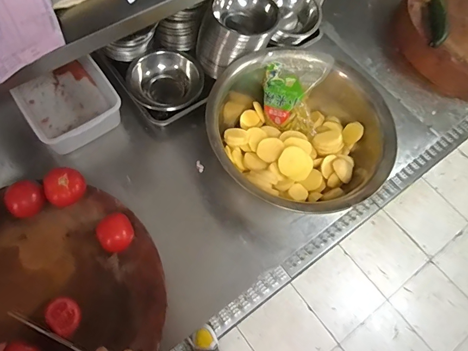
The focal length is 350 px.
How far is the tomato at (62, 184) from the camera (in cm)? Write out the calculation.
Endpoints: (43, 187), (86, 187)
Physical size ≈ 8.8 cm
Apparent size = 86 - 43 = 43 px
Depth = focal length × physical size / apparent size = 350 × 8.8 / 43 = 71.6 cm
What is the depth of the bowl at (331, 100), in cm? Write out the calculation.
Endpoints: (205, 127), (396, 127)
Physical size ≈ 43.7 cm
Apparent size = 396 - 205 = 191 px
Depth = focal length × physical size / apparent size = 350 × 43.7 / 191 = 80.1 cm
